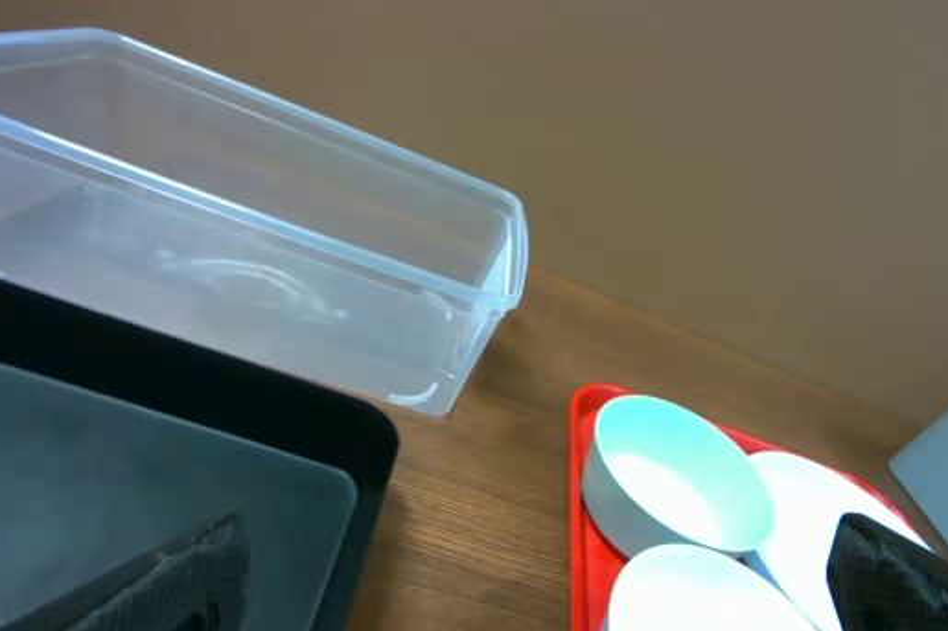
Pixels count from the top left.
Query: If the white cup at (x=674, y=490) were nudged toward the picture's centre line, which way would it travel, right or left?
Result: Left
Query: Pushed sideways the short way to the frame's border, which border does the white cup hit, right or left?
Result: Right
